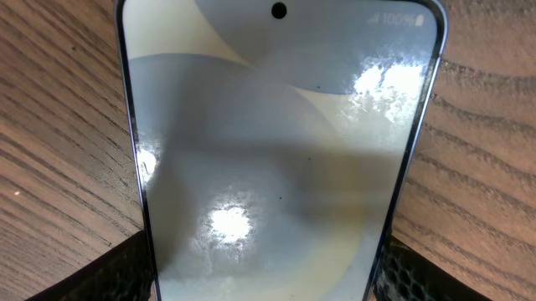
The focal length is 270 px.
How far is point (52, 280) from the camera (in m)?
0.106
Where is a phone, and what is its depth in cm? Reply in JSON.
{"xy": [278, 88], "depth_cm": 7.2}
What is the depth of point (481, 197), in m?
0.085
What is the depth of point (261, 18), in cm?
6.5
